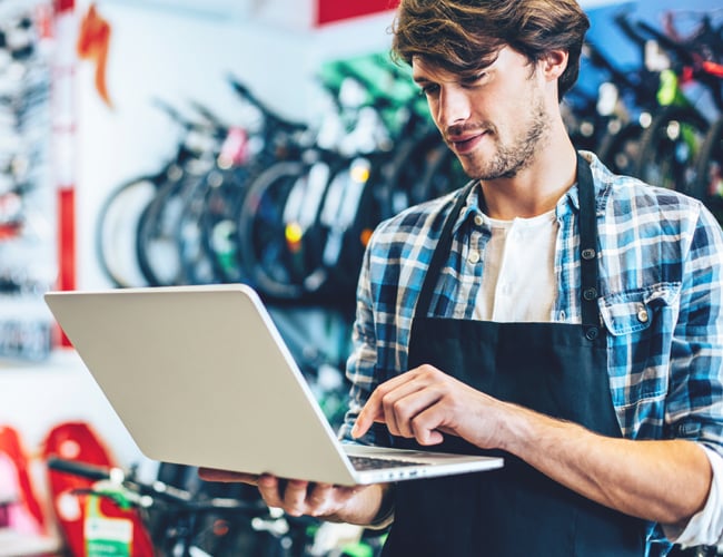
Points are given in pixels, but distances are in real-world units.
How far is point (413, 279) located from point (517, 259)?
20 centimetres

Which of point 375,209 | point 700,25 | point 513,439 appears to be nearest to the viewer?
point 513,439

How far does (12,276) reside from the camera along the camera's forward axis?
6.37 metres

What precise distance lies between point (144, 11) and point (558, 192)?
4177 millimetres

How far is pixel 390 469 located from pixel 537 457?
0.92ft

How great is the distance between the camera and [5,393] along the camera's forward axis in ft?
15.2

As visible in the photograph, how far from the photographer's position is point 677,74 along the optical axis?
3695 millimetres

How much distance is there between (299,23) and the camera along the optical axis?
231 inches

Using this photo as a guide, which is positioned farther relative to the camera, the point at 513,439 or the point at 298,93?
the point at 298,93

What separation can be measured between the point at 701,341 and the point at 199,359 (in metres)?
0.74

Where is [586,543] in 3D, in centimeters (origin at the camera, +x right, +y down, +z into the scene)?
(34, 40, 156)

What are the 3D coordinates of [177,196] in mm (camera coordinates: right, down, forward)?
(-1000, -444, 5582)

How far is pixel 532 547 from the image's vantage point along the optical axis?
1.57 metres

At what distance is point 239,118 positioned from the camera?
19.2 feet

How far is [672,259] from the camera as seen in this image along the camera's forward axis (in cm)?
157

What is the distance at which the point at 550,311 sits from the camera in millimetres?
1655

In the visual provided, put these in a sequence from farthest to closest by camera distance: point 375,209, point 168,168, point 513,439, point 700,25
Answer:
point 168,168 → point 375,209 → point 700,25 → point 513,439

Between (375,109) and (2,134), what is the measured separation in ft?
8.58

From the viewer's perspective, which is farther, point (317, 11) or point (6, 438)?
point (317, 11)

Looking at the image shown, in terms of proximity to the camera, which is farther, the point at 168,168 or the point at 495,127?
the point at 168,168

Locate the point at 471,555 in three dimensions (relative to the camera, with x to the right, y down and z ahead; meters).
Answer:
(0.17, 0.43, 1.61)

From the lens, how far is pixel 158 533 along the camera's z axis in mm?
3270

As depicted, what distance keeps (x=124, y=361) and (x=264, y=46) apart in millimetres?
4605
